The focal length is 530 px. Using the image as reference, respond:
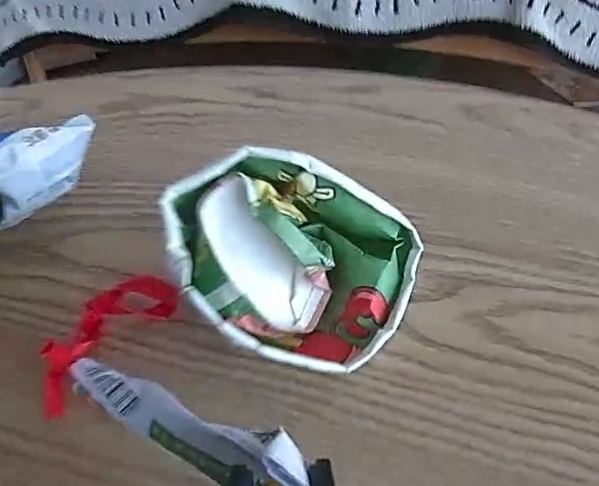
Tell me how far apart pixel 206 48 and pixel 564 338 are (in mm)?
907

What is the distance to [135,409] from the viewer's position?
135 mm

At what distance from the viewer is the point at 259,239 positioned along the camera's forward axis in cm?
17.1

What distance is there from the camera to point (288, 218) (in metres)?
0.17

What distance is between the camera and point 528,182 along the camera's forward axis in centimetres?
25.9

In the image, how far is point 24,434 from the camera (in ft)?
0.55

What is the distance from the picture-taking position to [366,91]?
335 millimetres

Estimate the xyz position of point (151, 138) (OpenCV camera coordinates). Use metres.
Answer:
(-0.089, -0.066, 0.312)

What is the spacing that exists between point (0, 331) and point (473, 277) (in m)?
0.21

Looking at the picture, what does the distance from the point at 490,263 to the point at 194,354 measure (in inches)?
5.05

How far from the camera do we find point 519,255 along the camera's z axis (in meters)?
0.22

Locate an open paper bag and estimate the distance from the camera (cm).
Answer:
[184,195], 15.8 cm

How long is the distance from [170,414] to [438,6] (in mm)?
796

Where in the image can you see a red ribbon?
(64, 355)

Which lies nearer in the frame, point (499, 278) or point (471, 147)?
point (499, 278)

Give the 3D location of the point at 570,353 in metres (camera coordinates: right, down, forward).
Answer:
(0.104, 0.038, 0.181)

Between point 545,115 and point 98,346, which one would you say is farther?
point 545,115

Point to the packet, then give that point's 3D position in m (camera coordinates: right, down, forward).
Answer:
(11,169), at (-0.128, -0.039, 0.214)

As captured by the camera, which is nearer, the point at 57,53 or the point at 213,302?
the point at 213,302

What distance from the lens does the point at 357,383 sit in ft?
0.58
